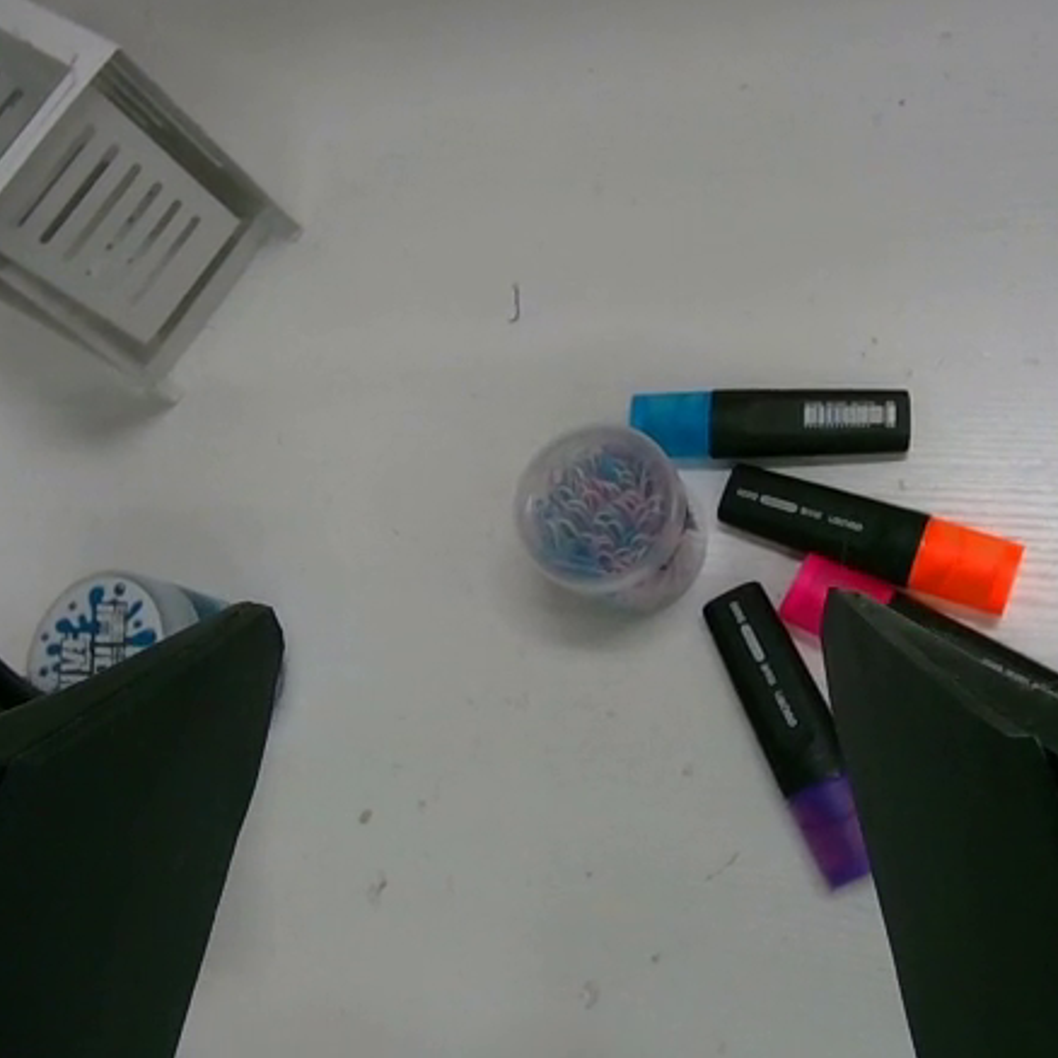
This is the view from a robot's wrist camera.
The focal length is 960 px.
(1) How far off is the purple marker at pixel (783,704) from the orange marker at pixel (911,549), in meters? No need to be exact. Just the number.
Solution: 0.07
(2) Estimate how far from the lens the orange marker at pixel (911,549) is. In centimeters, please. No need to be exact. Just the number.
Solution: 33
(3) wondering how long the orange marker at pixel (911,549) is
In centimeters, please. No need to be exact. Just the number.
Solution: 10
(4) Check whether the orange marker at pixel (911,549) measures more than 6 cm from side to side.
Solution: no
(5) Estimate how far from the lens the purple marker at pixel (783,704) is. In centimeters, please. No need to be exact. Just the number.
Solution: 33
